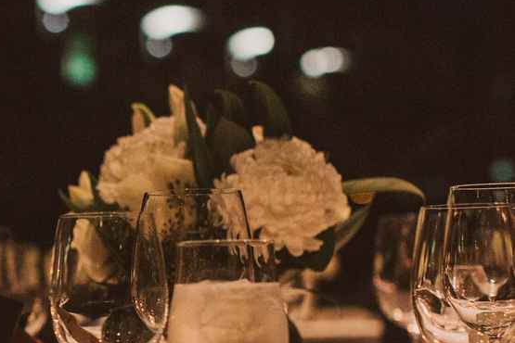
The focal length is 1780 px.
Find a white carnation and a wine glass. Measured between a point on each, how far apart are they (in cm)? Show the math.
White carnation: at (289, 193), depth ≈ 149.8 cm
Wine glass: at (197, 227), depth ≈ 134.2 cm
Gap in the image plane ≈ 8.6 cm
Depth gap = 149.8 − 134.2 = 15.6 cm
Total distance = √(gap in the image plane² + depth gap²) = √(8.6² + 15.6²) = 17.8 cm
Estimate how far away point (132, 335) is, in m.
1.289
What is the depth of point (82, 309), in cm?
129.2
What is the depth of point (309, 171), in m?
1.513
